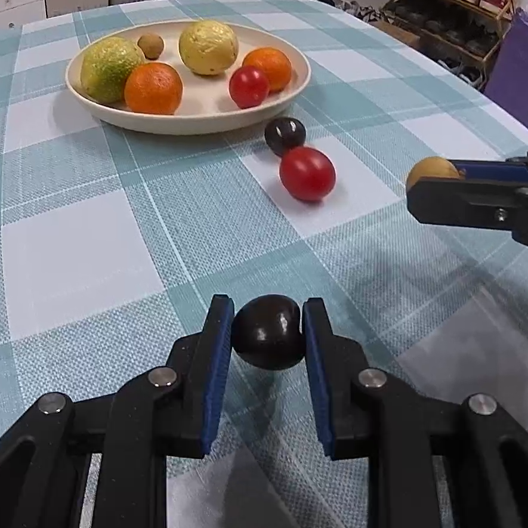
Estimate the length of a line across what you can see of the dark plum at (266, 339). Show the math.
Actual size ~ 2.5 cm
Endpoints: (261, 295), (271, 371)
Apparent size = sqrt((271 - 261)**2 + (371 - 295)**2) = 77 px
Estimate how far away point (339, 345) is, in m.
0.09
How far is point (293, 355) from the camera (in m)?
0.11
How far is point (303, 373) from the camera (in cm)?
13.8
